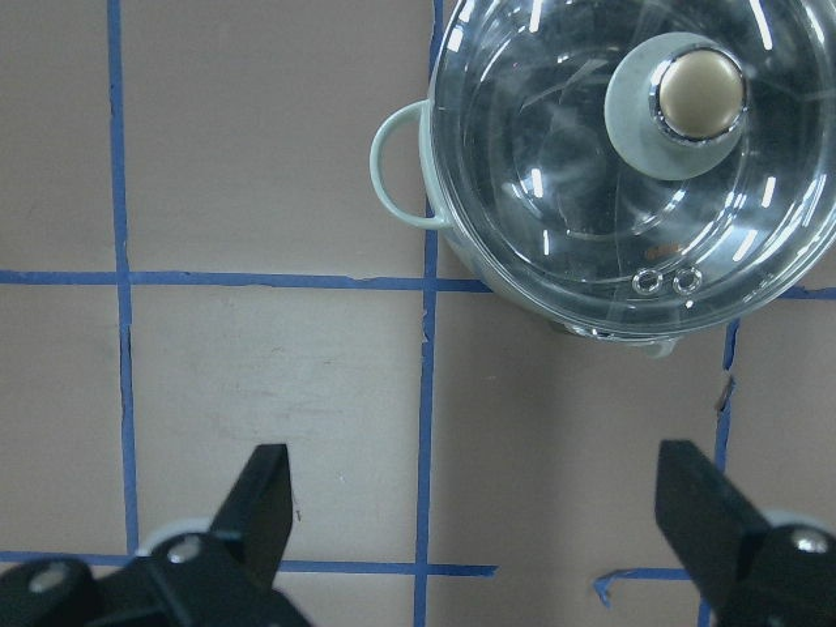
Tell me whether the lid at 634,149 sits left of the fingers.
no
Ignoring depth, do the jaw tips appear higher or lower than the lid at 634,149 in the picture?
lower
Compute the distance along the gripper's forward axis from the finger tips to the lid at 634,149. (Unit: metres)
0.160
